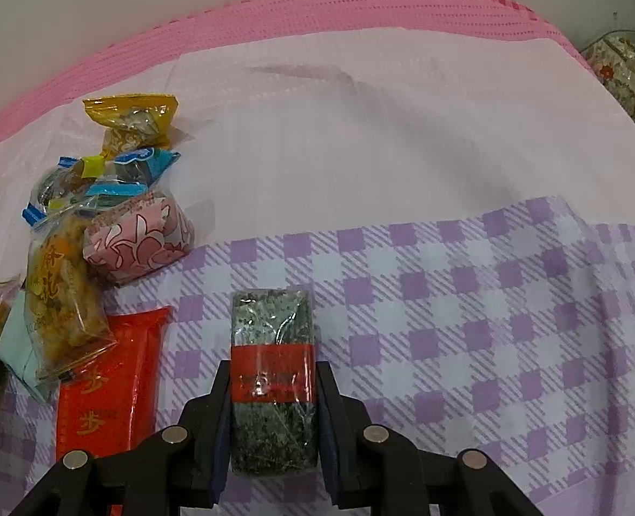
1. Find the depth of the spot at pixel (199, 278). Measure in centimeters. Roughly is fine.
15 centimetres
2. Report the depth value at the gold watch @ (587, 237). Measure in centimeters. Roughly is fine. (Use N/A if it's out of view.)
N/A
